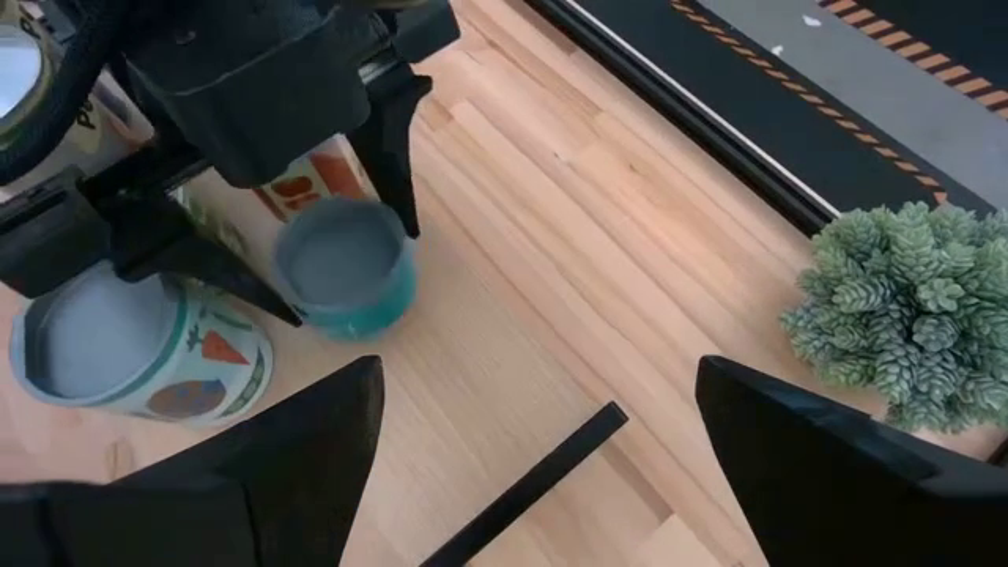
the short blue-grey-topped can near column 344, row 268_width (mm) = 64
